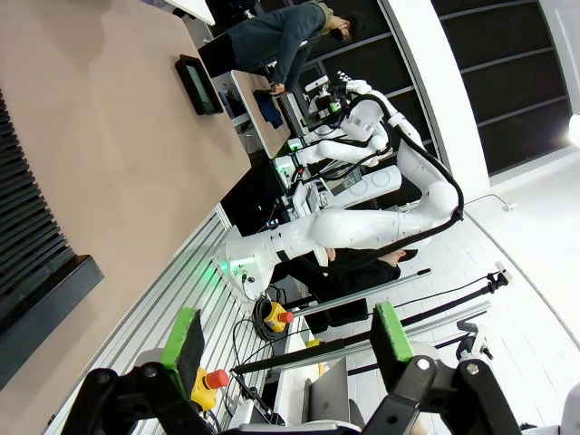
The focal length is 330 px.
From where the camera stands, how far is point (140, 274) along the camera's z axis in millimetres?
429

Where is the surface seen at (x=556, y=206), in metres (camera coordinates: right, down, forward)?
(3.487, -0.211, 3.271)

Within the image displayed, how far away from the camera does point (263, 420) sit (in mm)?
728

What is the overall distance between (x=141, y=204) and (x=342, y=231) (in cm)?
55.8

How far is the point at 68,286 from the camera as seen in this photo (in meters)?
0.257

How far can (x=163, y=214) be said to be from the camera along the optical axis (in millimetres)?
537

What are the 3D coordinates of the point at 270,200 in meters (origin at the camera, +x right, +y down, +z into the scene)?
(-0.118, -0.134, 2.033)

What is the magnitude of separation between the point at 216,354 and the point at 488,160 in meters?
5.176

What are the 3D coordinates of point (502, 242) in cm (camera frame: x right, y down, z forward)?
(252.7, 23.8, 332.9)

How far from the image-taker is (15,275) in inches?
8.72

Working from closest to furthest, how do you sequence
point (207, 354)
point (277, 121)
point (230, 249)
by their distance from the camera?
1. point (207, 354)
2. point (230, 249)
3. point (277, 121)

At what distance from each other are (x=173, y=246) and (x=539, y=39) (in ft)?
19.623

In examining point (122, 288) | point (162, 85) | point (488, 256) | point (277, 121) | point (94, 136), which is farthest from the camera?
point (488, 256)

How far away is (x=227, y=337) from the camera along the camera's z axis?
84.7 centimetres

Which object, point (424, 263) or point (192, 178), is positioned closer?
point (192, 178)

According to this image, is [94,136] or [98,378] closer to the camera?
[98,378]

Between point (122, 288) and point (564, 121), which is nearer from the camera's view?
point (122, 288)

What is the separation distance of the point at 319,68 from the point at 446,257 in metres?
3.112

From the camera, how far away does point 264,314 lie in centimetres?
107.9

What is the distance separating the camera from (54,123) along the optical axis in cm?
34.2

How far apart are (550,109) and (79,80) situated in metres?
6.121

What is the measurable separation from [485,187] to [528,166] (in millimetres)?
933

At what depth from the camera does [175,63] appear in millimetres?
770
